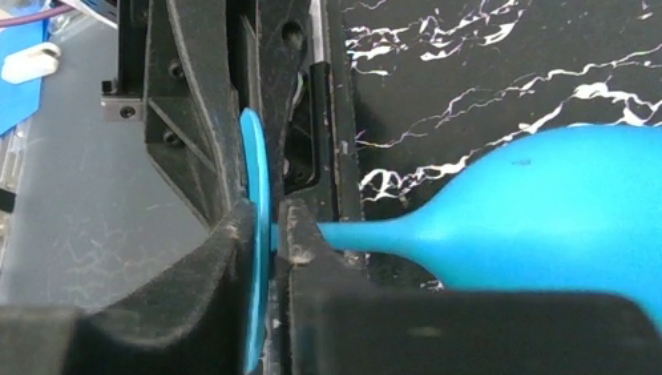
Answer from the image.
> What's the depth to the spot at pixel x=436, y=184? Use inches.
It's 17.5 in away.
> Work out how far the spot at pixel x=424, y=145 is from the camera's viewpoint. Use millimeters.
Close to 460 mm.
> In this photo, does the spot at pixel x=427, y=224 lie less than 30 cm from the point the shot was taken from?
Yes
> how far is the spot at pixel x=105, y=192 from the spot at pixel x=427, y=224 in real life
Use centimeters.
approx 56.8 cm
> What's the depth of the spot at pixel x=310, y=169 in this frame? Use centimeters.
About 51.2 cm.
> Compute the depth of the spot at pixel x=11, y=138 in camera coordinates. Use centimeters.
Somewhere near 83.7 cm.
